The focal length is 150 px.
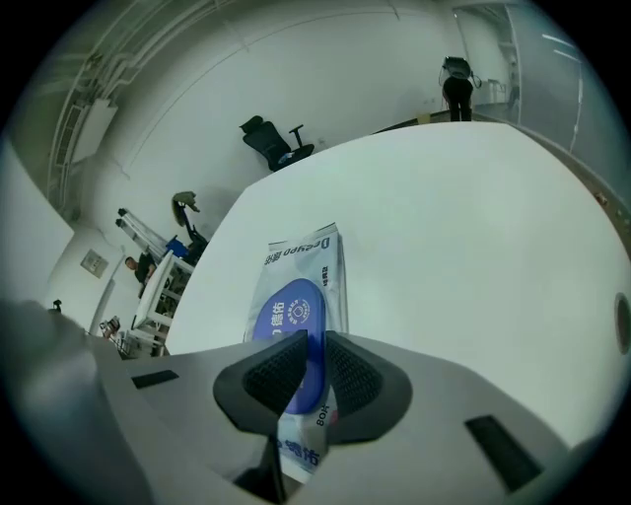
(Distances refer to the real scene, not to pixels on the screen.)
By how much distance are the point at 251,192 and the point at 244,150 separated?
76.20 inches

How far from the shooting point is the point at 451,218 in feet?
0.42

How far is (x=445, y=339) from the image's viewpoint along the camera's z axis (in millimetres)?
81

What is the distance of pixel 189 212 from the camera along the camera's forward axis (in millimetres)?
2010

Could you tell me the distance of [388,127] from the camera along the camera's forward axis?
1897 mm

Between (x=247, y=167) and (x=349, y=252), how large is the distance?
7.902 feet

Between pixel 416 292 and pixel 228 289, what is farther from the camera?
pixel 228 289

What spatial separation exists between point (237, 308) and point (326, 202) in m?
0.21

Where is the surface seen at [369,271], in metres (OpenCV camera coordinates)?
(0.052, 0.014, 0.139)

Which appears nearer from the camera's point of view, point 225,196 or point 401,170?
point 401,170

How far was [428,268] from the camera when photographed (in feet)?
0.38

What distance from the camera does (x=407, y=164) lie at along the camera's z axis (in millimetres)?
206

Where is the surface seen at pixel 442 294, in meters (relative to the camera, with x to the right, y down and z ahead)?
(0.103, 0.031, 0.098)

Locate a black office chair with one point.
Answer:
[277, 143]

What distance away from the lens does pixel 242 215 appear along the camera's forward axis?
1.273 ft

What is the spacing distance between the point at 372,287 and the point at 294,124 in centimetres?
243.4

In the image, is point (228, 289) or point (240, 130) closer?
point (228, 289)

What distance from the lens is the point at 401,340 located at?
0.311ft
